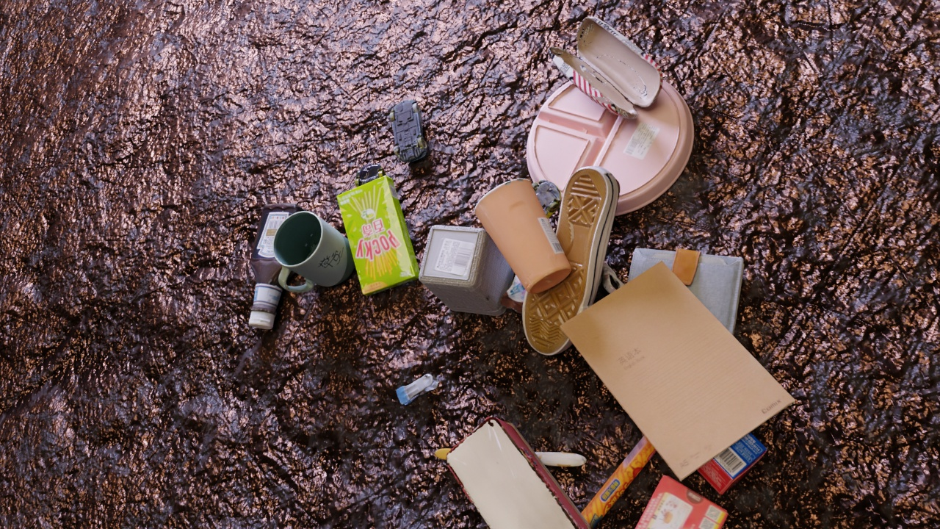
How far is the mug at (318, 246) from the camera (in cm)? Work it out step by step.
Endpoints: (306, 211), (306, 292)
Physical size ≈ 11.7 cm
Size in pixels = 292 - 211 = 81 px
Focal length ≈ 670 px
Distance from the camera = focal length · physical size / size in pixels = 670 · 11.7 / 81 = 96.8 cm
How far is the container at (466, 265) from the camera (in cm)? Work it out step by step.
Endpoints: (419, 272), (513, 273)
Physical size ≈ 12.3 cm
Size in pixels = √((513 - 419)² + (273 - 272)²) = 94 px
Distance from the camera = focal length · physical size / size in pixels = 670 · 12.3 / 94 = 87.7 cm
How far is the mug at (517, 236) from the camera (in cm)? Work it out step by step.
Endpoints: (497, 186), (548, 289)
Physical size ≈ 13.7 cm
Size in pixels = √((548 - 497)² + (289 - 186)²) = 115 px
Distance from the camera = focal length · physical size / size in pixels = 670 · 13.7 / 115 = 79.8 cm
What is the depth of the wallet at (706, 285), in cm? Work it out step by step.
Endpoints: (628, 278), (740, 294)
Physical size ≈ 13.6 cm
Size in pixels = √((740 - 628)² + (294 - 278)²) = 113 px
Distance from the camera = focal length · physical size / size in pixels = 670 · 13.6 / 113 = 80.6 cm
